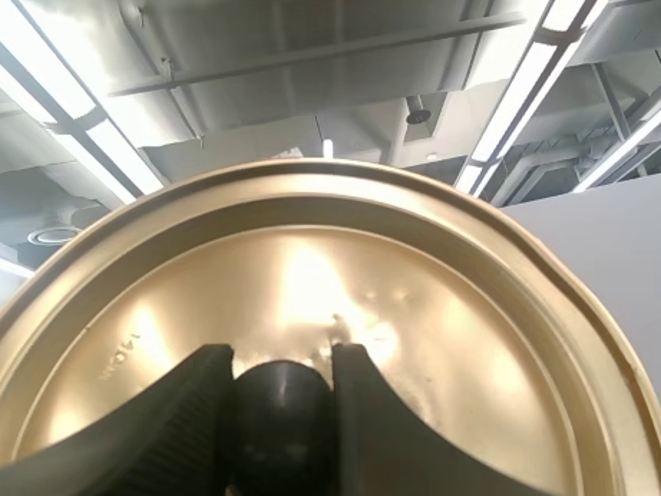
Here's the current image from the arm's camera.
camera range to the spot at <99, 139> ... 221 cm
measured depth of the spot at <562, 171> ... 451 cm
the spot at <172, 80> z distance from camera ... 223 cm
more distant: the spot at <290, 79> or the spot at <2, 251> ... The spot at <2, 251>
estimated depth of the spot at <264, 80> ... 239 cm
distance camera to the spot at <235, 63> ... 222 cm
